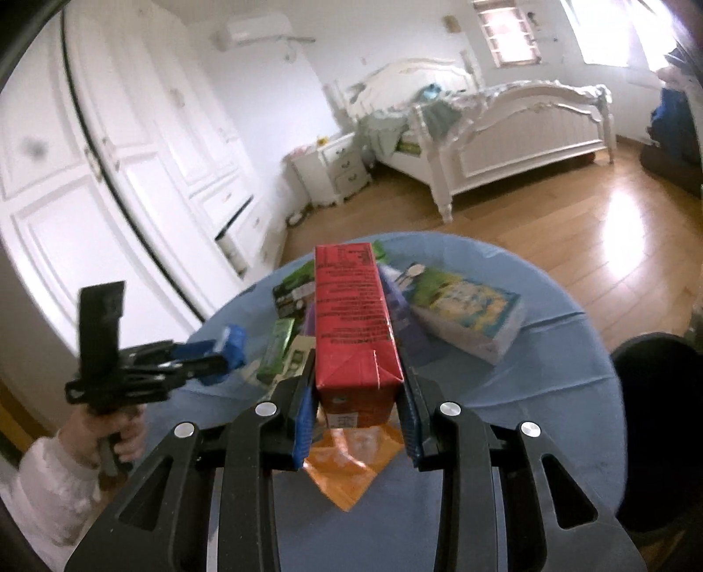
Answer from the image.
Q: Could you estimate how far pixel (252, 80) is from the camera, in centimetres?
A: 200
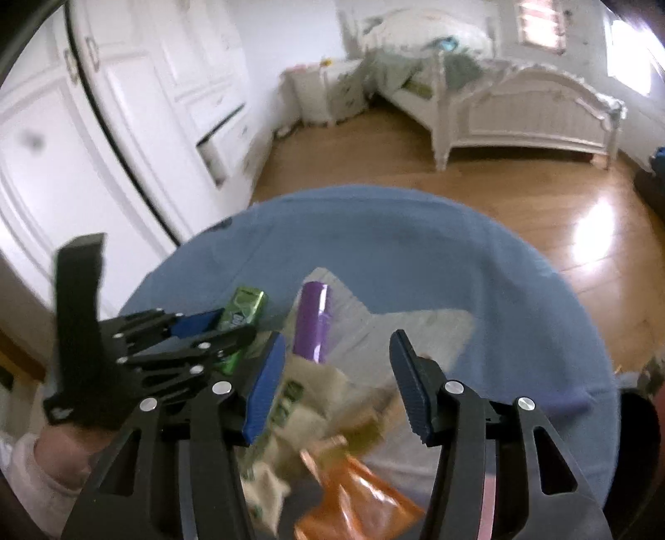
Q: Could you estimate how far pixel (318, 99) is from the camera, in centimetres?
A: 197
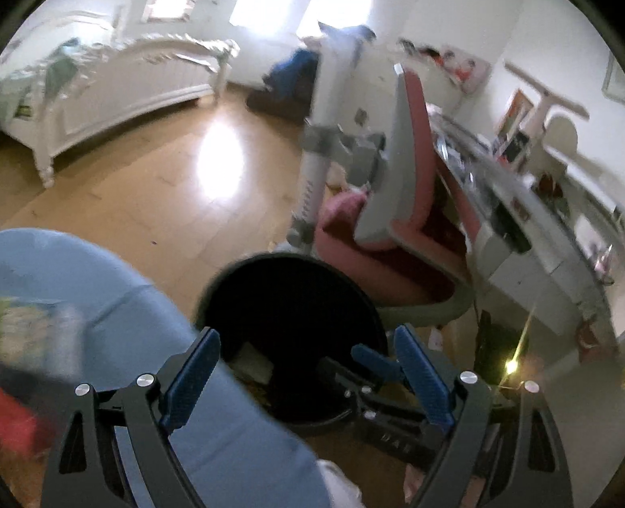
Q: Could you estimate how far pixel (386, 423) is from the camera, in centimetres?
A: 12
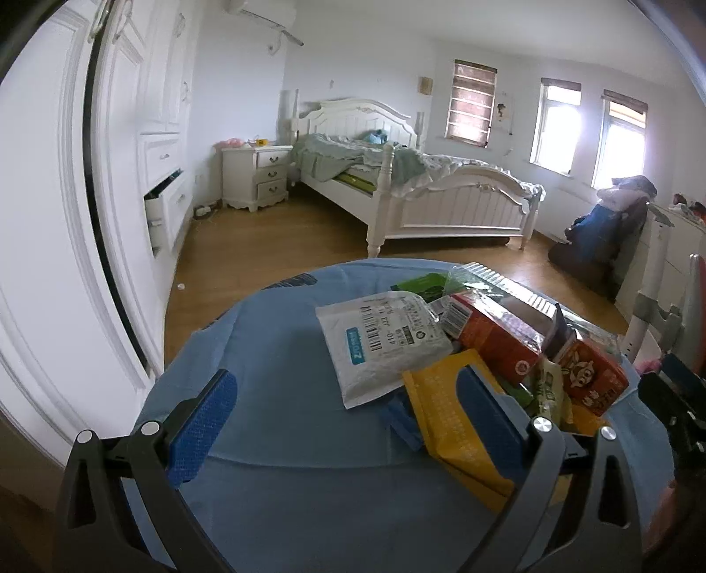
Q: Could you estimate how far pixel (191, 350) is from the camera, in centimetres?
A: 20
